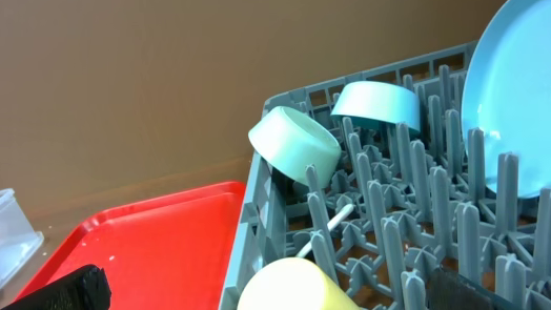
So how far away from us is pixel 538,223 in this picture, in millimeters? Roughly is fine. ~247 millimetres
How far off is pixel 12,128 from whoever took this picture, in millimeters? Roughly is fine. ~638 millimetres
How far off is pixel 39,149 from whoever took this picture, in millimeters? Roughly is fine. ~656 millimetres
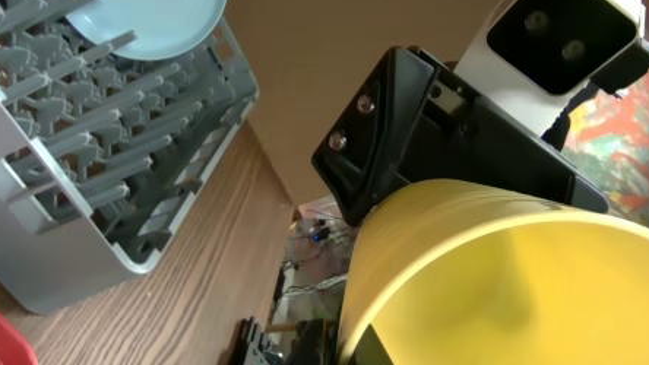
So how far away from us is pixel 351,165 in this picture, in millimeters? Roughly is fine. ~177 millimetres
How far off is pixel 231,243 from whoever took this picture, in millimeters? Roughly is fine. ~728 millimetres
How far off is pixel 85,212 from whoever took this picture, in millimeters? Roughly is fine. ~345 millimetres
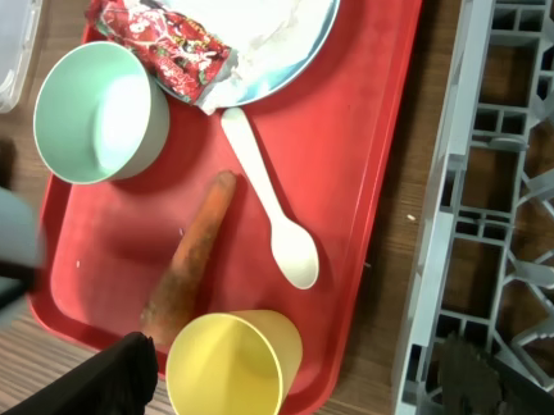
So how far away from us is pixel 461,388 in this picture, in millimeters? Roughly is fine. ~82 millimetres
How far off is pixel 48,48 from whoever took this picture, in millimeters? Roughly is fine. ~431 millimetres
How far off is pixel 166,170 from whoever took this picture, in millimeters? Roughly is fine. ~369 millimetres
